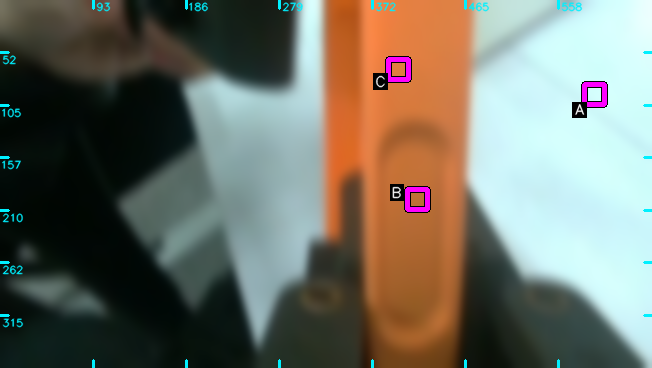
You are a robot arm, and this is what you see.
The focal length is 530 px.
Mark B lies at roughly 6.7 centimetres from the camera.
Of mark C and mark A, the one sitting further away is mark A.
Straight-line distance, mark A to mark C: 23.0 centimetres.
